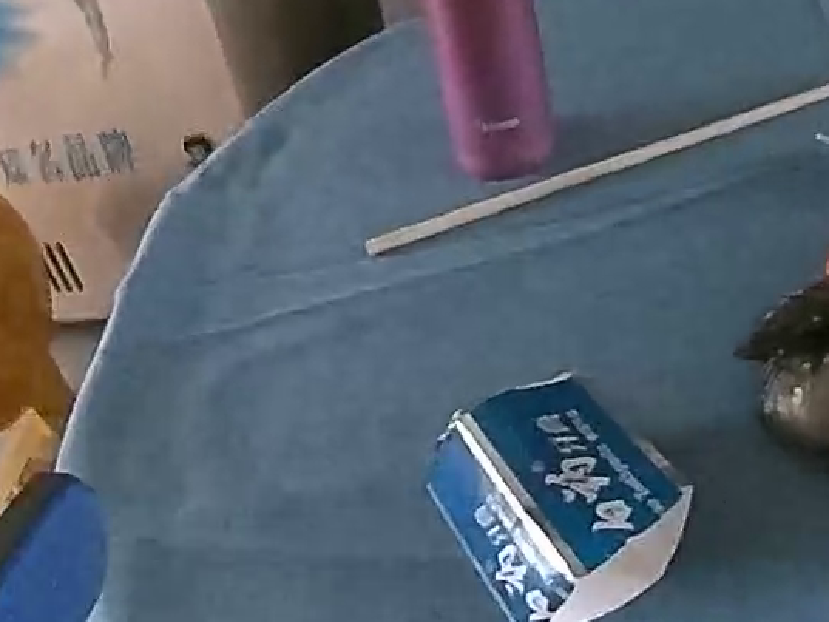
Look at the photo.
Would the blue milk carton @ (x=556, y=519) get closer to the centre if the camera's view shifted left? -> no
If the blue milk carton @ (x=556, y=519) is the target, which direction of camera turn would worsen the aim, right or left? -> left
